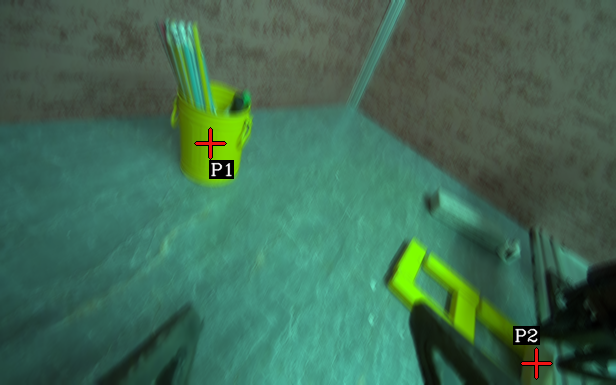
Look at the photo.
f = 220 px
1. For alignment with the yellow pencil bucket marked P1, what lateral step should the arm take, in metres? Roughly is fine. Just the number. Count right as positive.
-0.13
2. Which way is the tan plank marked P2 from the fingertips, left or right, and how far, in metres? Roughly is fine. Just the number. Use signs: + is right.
0.32
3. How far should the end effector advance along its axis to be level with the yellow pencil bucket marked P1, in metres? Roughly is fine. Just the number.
0.24
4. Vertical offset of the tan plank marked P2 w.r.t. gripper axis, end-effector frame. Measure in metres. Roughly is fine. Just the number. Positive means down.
0.25
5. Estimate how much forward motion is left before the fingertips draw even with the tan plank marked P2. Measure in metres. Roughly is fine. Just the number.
0.10
